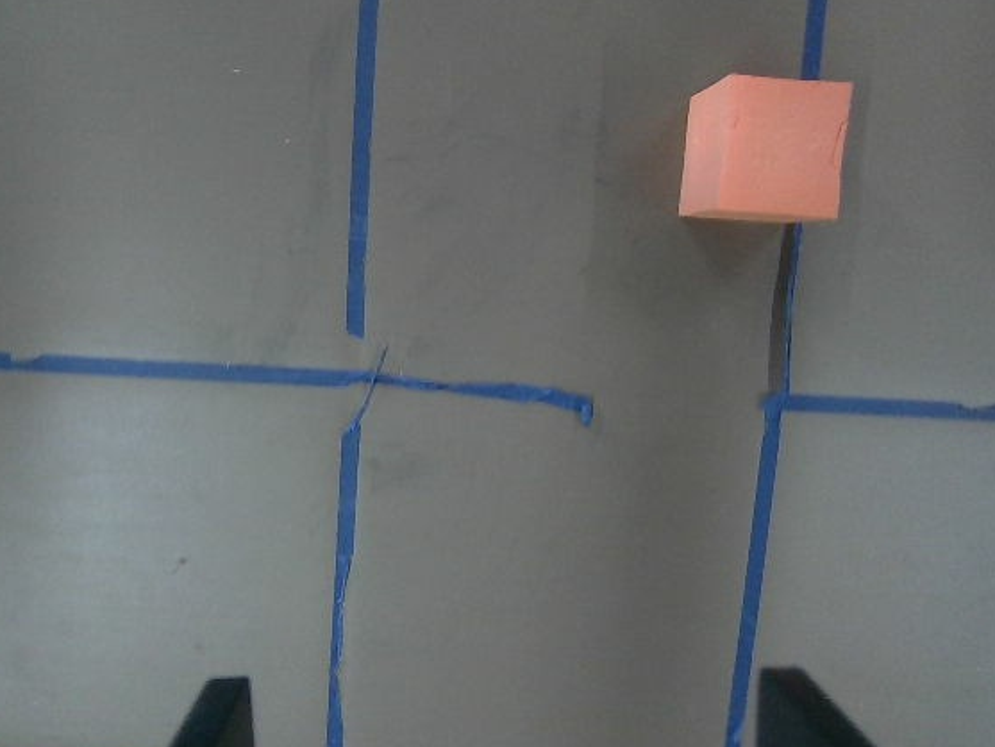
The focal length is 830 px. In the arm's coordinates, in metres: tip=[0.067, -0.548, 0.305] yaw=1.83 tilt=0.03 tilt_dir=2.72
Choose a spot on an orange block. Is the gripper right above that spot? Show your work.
Orange block: at (765, 134)
Spot straight below the gripper: (452, 453)
Offset right in the image ≈ 0.148 m
Offset up in the image ≈ 0.157 m
Image right, in the arm's axes = (cos(yaw), sin(yaw)) = (cos(1.83), sin(1.83)) = (-0.256, 0.967)
Image up, in the arm's axes = (-sin(yaw), cos(yaw)) = (-0.967, -0.256)
Move = offset right × image right + offset up × image up = 0.148 × (-0.256, 0.967) + 0.157 × (-0.967, -0.256) = (-0.190, 0.103) m
Target = tip + move = (0.067, -0.548) + (-0.190, 0.103) = (-0.123, -0.445) m
Length of the move = √((-0.190)² + 0.103²) = 0.216 m
Lined up (within 0.02 m)? 0.216 ≥ 0.02, so no
